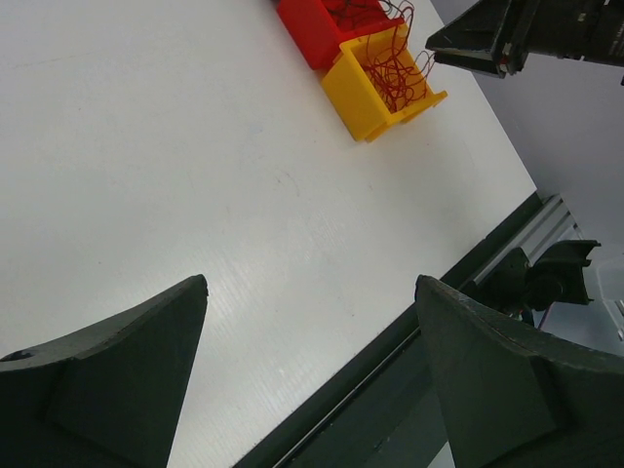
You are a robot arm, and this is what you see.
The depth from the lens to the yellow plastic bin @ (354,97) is 50.5 cm.
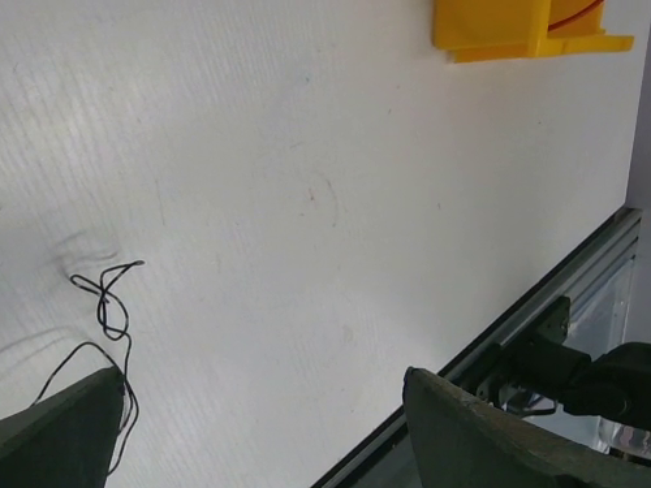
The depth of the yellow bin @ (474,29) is 32.4 cm.
